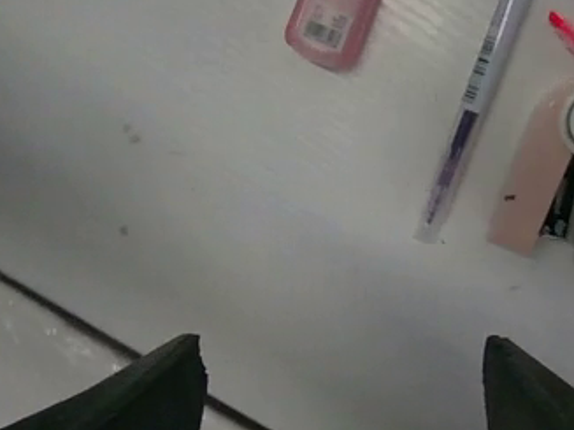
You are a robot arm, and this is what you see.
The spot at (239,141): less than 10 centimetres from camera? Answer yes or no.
No.
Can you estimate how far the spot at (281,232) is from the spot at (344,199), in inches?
1.2 inches.
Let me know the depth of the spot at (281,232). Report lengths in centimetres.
28.2 centimetres.
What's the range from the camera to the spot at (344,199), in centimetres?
27.3 centimetres.
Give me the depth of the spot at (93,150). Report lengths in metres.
0.293 metres.
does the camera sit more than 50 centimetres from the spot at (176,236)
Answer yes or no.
No.
